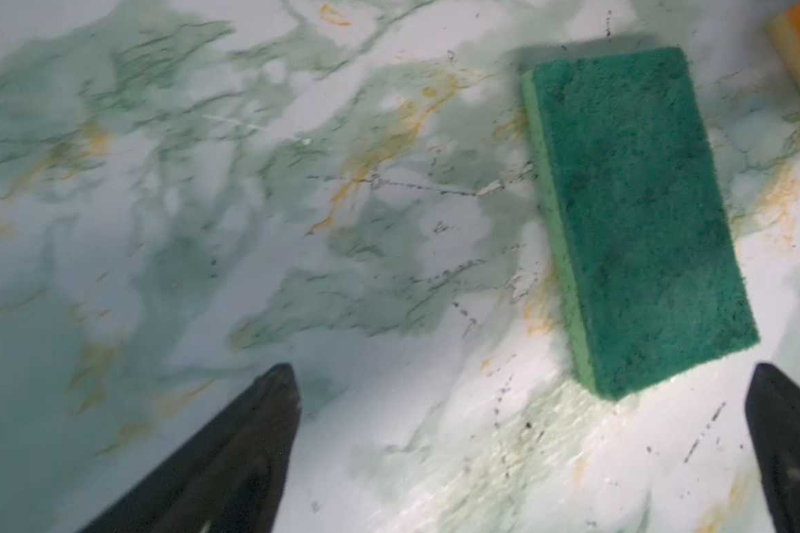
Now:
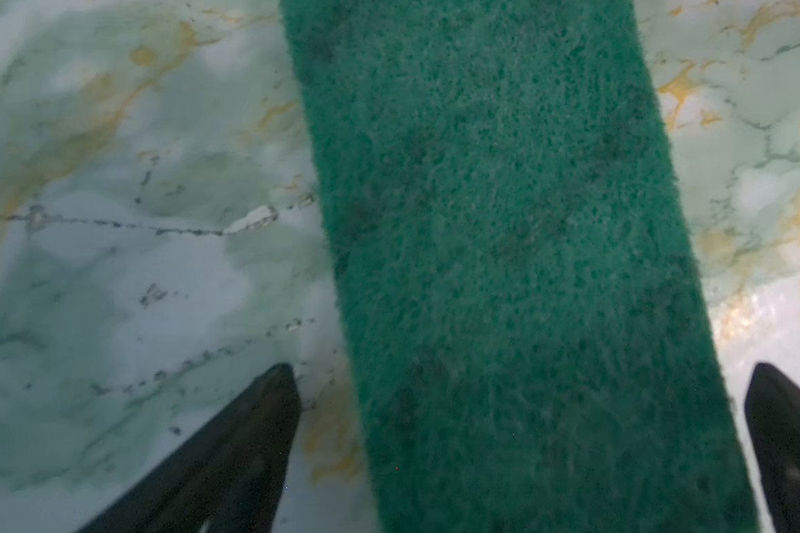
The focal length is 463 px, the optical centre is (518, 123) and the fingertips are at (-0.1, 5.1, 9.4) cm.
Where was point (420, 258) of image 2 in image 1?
[607, 202]
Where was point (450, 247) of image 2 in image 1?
[619, 197]
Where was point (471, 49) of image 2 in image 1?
[624, 101]
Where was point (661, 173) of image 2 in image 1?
[709, 167]
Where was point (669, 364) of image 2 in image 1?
[717, 259]
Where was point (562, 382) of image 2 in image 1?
[670, 266]
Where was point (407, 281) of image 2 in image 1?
[601, 213]
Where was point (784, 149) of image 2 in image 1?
[754, 163]
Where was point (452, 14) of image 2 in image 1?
[615, 83]
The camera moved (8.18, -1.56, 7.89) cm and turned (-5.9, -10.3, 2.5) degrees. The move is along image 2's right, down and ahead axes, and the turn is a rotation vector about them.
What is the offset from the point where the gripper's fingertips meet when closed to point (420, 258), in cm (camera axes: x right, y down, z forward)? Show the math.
Match in image 1: (607, 202)
Lens distortion: small
Corrected for the turn = (607, 202) rotated by (5.9, 10.3, -2.5) degrees = (698, 150)
Shift in x = 698 - 420 = 278 px
Pixels from centre = 698 - 518 = 180 px
Depth = (focal length * move right - pixels from centre * move ahead) / shift = (463 * 8.18 - 180 * 7.89) / 278 = (3787.34 - 1420.2) / 278 = 2367.14 / 278 = 8.5 cm
Right of the camera ~ -1.8 cm
Down from the camera ~ 2.3 cm
Offset = (right, down, depth) - fingertips = (-1.8, 2.3, 8.5) - (-0.1, 5.1, 9.4) = (-1.7, -2.8, -0.9) cm
Would closing now pinch that exact spot? no
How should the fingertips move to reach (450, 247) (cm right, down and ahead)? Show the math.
Match in image 1: (619, 197)
Lens distortion: small
Corrected for the turn = (619, 197) rotated by (5.9, 10.3, -2.5) degrees = (711, 145)
Shift in x = 711 - 450 = 261 px
Pixels from centre = 711 - 518 = 193 px
Depth = (focal length * move right - pixels from centre * move ahead) / shift = (463 * 8.18 - 193 * 7.89) / 261 = (3787.34 - 1522.77) / 261 = 2264.57 / 261 = 8.7 cm
Right of the camera = (x - centre x) * depth / focal length = (450 - 518) * 8.7 / 463 = -1.3 cm
Down from the camera = (y - centre y) * depth / focal length = (247 - 123) * 8.7 / 463 = 2.3 cm
Offset = (right, down, depth) - fingertips = (-1.3, 2.3, 8.7) - (-0.1, 5.1, 9.4) = (-1.2, -2.8, -0.7) cm
Would closing now pinch that exact spot? no
